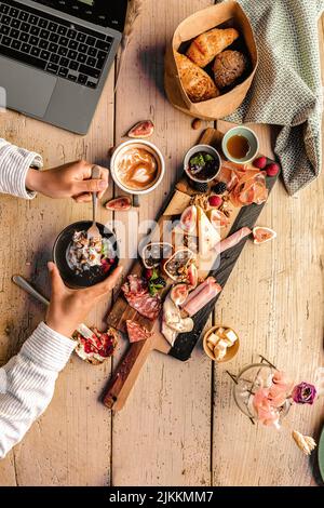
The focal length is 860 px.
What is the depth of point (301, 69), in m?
1.605
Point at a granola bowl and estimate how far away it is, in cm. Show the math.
Position in the image: (84, 255)
Edges: (55, 263), (117, 246)
Span in pixels = √((117 − 55)² + (263 − 246)²) = 64 px
Physical span ≈ 11.5 cm
Distance = focal length × physical span ÷ span in pixels = 860 × 11.5 ÷ 64 = 154.5 cm
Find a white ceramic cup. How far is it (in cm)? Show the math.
Position in the image: (150, 150)
Edges: (116, 148), (160, 183)
Span in pixels = √((160 − 116)² + (183 − 148)²) = 56 px
Physical span ≈ 10.3 cm
Distance = focal length × physical span ÷ span in pixels = 860 × 10.3 ÷ 56 = 158.2 cm
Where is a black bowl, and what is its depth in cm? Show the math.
Position in the image: (64, 264)
Edges: (79, 222), (82, 286)
Span in pixels = √((82 − 79)² + (286 − 222)²) = 64 px
Physical span ≈ 11.7 cm
Distance = focal length × physical span ÷ span in pixels = 860 × 11.7 ÷ 64 = 157.2 cm
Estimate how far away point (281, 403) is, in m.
1.532
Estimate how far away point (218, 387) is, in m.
1.615
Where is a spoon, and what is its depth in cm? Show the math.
Position in the image: (94, 206)
Edges: (93, 237), (95, 165)
Span in pixels = √((95 − 93)² + (237 − 165)²) = 72 px
Physical span ≈ 12.9 cm
Distance = focal length × physical span ÷ span in pixels = 860 × 12.9 ÷ 72 = 154.1 cm
